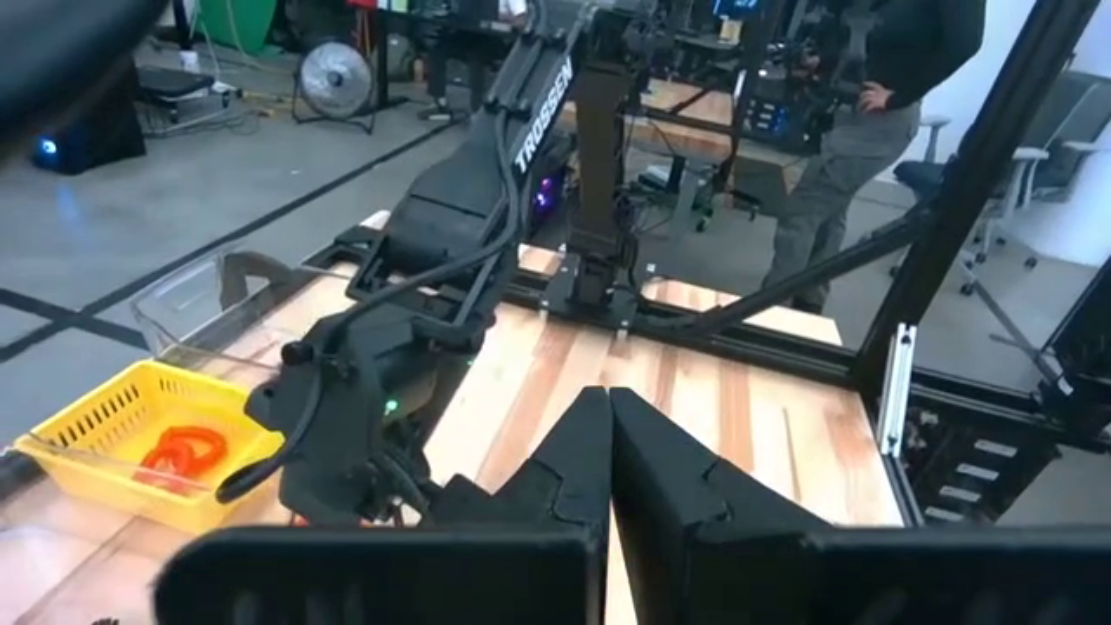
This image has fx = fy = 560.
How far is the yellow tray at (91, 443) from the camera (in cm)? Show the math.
Real size ≈ 12.4 cm
Edge pixels: (127, 510), (173, 366)
Apparent size = √((173 - 127)² + (510 - 366)²) = 151 px
Distance from the camera = focal length × real size / apparent size = 560 × 12.4 / 151 = 46.0 cm
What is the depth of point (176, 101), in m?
3.739
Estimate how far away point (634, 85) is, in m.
0.492
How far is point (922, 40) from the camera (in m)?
1.576
